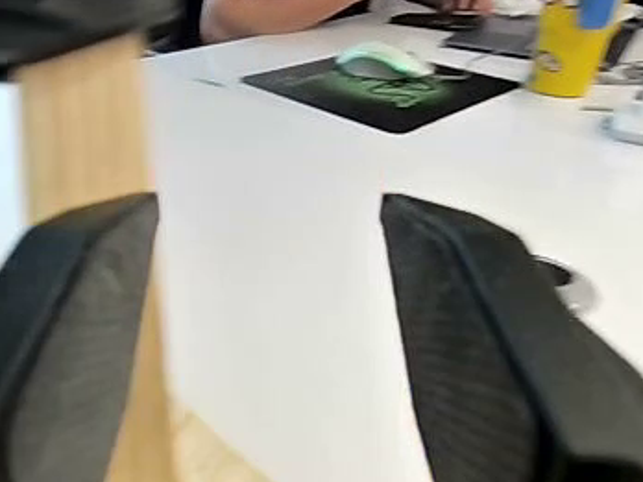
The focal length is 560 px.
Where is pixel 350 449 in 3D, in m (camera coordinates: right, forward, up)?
(0.010, 0.232, -0.081)

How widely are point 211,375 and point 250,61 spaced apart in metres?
0.588

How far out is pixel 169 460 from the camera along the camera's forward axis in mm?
109

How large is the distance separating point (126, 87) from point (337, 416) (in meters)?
0.177

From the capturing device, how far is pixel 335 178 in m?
0.448

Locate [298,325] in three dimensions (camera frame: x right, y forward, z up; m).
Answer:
(-0.012, 0.291, -0.043)

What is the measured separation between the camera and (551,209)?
43.3 centimetres

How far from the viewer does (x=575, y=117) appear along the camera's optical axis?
632mm

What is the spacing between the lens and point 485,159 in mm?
508

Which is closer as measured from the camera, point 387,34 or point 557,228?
point 557,228

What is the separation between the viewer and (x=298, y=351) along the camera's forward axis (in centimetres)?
27.5

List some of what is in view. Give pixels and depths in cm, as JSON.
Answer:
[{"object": "bar", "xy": [85, 139], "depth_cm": 10.7}]

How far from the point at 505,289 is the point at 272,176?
0.380m

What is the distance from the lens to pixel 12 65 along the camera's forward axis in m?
0.101

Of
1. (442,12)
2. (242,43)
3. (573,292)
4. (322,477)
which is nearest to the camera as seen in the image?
(322,477)

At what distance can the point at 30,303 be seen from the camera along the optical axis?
0.061 m

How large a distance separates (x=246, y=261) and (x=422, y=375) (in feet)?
0.845

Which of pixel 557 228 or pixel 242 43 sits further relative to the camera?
pixel 242 43
